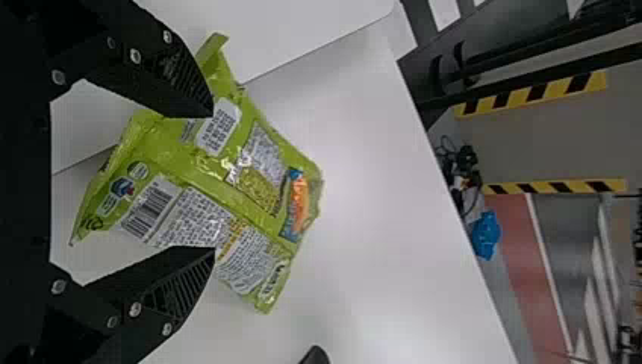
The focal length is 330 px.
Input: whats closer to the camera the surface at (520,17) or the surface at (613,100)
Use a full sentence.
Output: Of the surface at (520,17) and the surface at (613,100), the shallower in depth is the surface at (613,100).
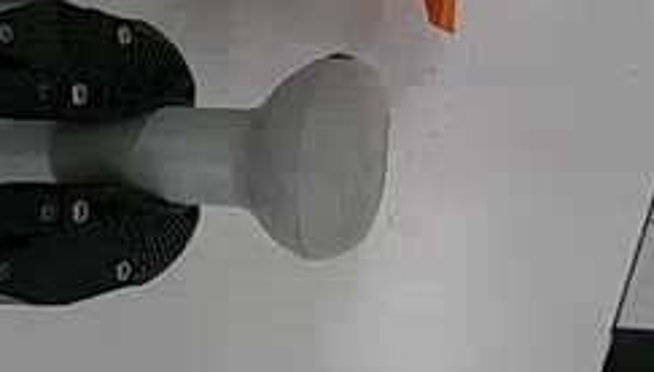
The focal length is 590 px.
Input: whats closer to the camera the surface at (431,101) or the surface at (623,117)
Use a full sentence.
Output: Of the surface at (431,101) and the surface at (623,117), the shallower in depth is the surface at (431,101).
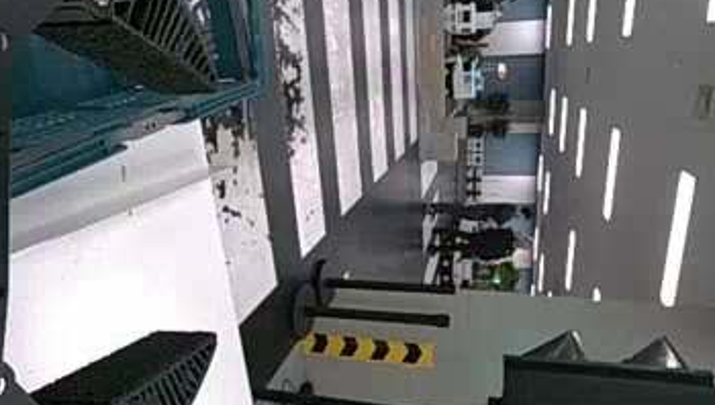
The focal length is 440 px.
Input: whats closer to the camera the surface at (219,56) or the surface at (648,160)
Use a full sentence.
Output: Of the surface at (219,56) and the surface at (648,160), the shallower in depth is the surface at (219,56).
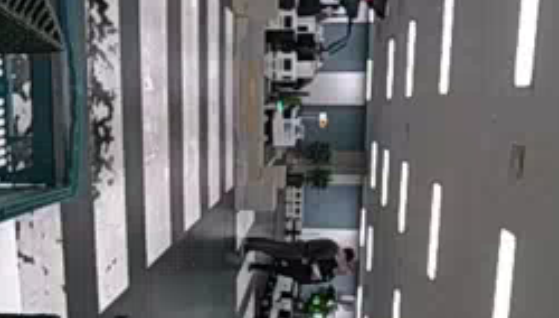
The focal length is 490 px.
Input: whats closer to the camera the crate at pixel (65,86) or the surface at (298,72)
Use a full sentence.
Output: Of the crate at pixel (65,86) and the surface at (298,72), the shallower in depth is the crate at pixel (65,86).
